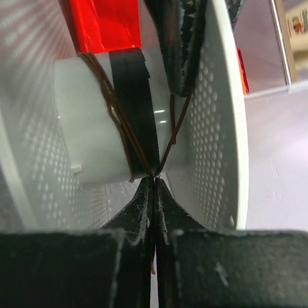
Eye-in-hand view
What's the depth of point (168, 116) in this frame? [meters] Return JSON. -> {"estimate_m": 0.128}
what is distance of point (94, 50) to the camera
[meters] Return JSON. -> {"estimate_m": 0.309}
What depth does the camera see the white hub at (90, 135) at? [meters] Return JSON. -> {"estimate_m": 0.126}
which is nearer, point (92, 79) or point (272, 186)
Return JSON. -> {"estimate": "point (92, 79)"}
